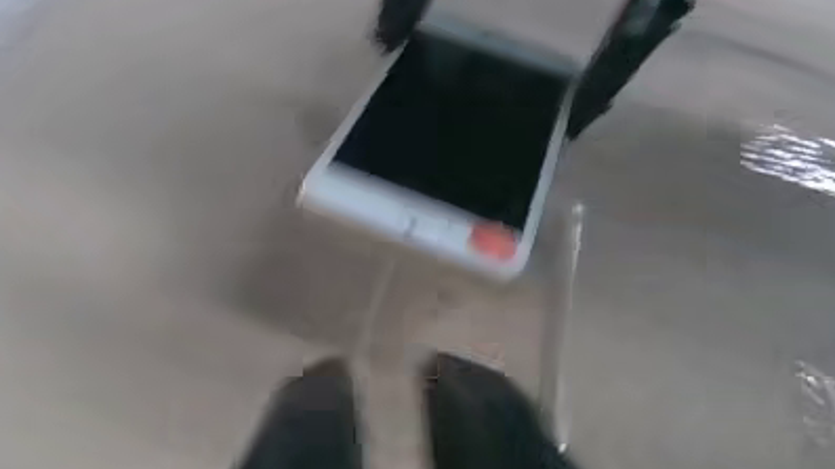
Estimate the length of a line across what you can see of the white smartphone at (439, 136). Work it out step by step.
True size ≈ 5.7 cm
Endpoints: (356, 109), (552, 174)
Apparent size = √((552 − 356)² + (174 − 109)²) = 206 px
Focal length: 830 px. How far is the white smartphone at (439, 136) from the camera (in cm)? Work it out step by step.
Distance = focal length × true size / apparent size = 830 × 5.7 / 206 = 23.0 cm
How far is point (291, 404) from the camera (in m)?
0.083
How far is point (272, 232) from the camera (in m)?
0.242
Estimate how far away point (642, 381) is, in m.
0.225
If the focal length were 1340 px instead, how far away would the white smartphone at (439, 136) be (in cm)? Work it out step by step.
Distance = focal length × true size / apparent size = 1340 × 5.7 / 206 = 37.1 cm
